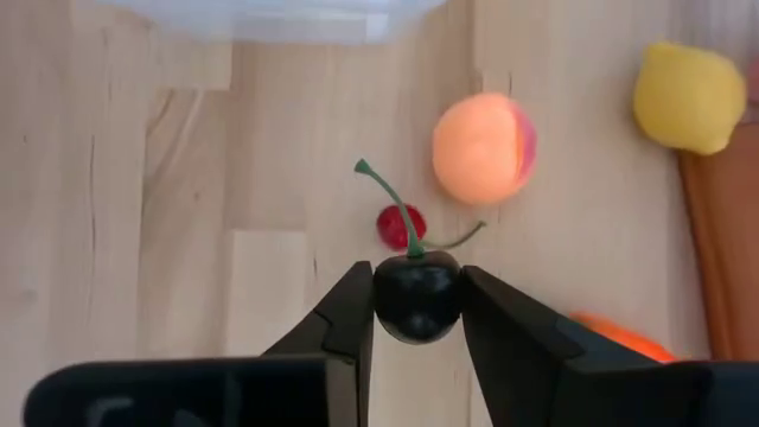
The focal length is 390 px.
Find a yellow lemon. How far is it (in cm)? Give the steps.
Location: (687, 96)
Endpoints: (678, 148), (701, 49)
Apparent size = √((701 - 678)² + (148 - 49)²) = 102 px
Physical size ≈ 4.9 cm
Depth = focal length × physical size / apparent size = 390 × 4.9 / 102 = 18.7 cm
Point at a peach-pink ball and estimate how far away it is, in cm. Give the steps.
Location: (485, 150)
Endpoints: (484, 93), (484, 204)
Apparent size = 204 - 93 = 111 px
Physical size ≈ 5.3 cm
Depth = focal length × physical size / apparent size = 390 × 5.3 / 111 = 18.6 cm
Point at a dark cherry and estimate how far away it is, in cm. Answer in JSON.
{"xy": [414, 311], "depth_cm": 10.3}
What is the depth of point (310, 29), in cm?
22.0
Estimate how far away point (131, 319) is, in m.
0.21
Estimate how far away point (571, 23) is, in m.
0.23
